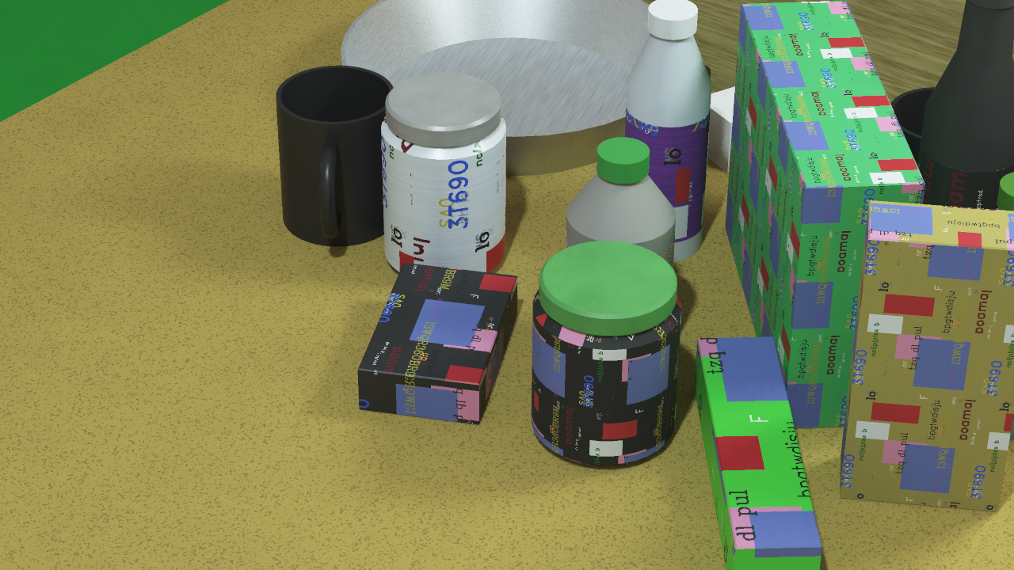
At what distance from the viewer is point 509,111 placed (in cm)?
163.4

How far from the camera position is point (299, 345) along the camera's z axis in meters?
1.41

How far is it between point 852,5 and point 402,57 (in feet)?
1.64

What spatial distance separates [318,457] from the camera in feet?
4.33

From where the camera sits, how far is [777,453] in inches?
49.72

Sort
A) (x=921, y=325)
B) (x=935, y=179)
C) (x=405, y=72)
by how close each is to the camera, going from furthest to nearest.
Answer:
(x=405, y=72) > (x=935, y=179) > (x=921, y=325)

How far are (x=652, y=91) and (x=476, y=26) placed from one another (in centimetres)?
32.9

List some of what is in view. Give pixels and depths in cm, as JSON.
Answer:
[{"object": "jar", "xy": [605, 353], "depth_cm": 126.2}]

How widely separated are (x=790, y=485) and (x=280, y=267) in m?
0.40

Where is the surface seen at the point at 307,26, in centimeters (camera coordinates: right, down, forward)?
(-14.9, -19.4, 174.5)

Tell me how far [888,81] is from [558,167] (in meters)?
0.55

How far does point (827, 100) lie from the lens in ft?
4.35

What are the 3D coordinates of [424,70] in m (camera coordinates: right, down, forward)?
(-0.060, -0.156, 1.683)

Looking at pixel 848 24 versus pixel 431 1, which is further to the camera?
pixel 431 1

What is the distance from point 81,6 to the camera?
311.6 cm

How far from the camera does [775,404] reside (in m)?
1.30

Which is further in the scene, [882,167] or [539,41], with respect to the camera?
[539,41]

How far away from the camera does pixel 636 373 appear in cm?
127.3
